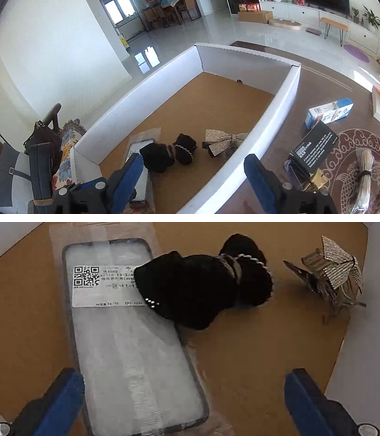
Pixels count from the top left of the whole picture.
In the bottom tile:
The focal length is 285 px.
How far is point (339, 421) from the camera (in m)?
0.071
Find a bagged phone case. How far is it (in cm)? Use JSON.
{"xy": [133, 340], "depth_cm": 17.8}
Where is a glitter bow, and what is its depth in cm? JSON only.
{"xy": [332, 270], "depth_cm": 20.5}
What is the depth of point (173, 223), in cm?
26.8
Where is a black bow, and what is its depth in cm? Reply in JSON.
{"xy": [207, 284], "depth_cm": 18.4}
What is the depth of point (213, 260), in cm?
19.4
